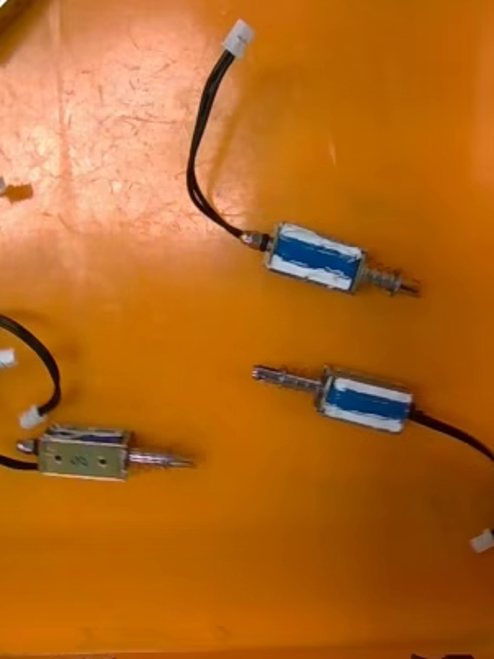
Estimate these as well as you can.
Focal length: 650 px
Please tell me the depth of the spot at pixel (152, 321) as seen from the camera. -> Approximately 22.4 cm.
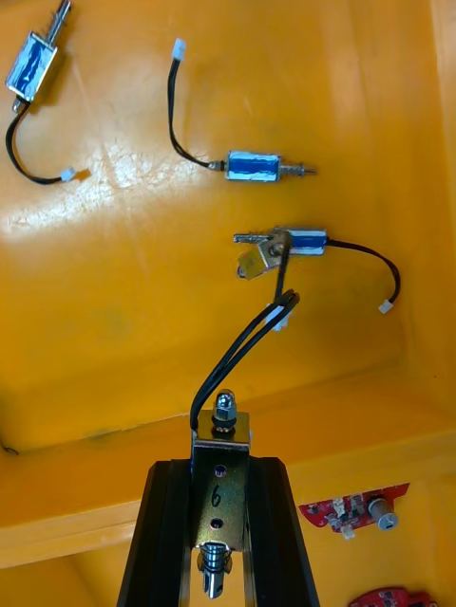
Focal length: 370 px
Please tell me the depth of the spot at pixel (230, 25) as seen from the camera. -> Approximately 19.7 cm.
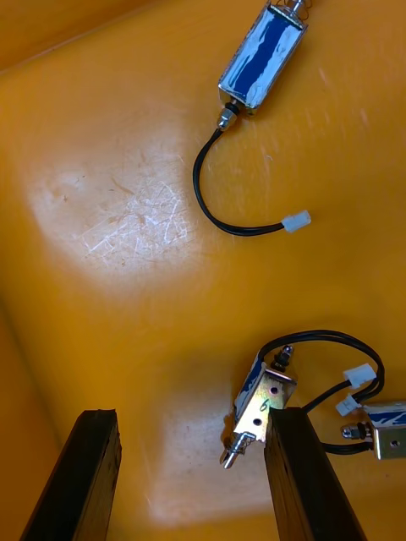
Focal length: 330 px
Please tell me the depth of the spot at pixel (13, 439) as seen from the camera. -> Approximately 13.9 cm.
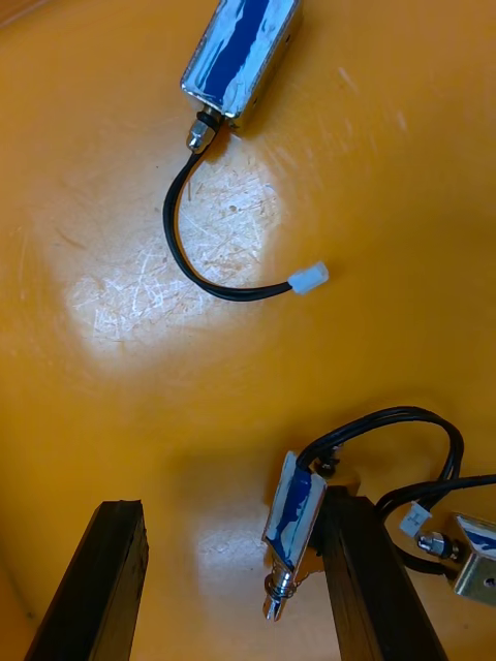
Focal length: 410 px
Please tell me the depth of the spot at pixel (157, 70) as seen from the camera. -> Approximately 10.6 cm.
